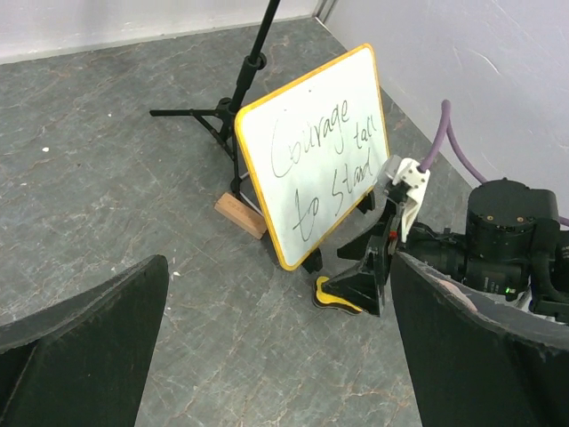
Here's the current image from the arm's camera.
<question>I want to know how far the wooden block @ x=240, y=214 is from the camera.</question>
<answer>0.514 metres</answer>
<question>Range to pixel x=418, y=179?</question>
<answer>0.368 metres</answer>
<question>Pixel x=538, y=311 or pixel x=340, y=258, farther from camera?</question>
<answer>pixel x=340, y=258</answer>
